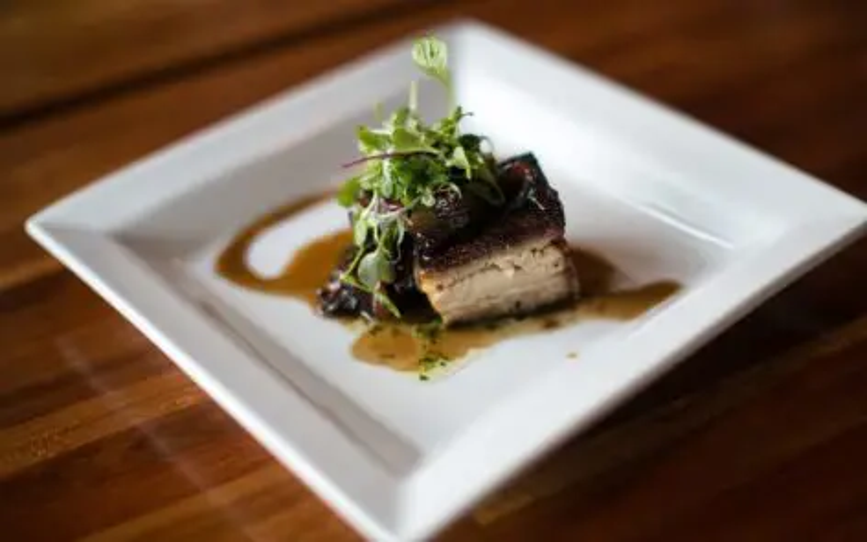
Range to the brown sauce near 441,342?
Answer:
23.8 inches
What is the Euclidean distance between the brown sauce near 441,342 and the herb sprig near 408,177?
Answer:
2.3 inches
From the camera, how far is the herb sprig near 408,177?
Answer:
23.6 inches
I'm wondering how far the point at 439,350 is from the braised meat near 474,254.
Answer:
1.4 inches
What's the distance to the braised meat near 474,254 from the camera position?
Answer:
23.8 inches
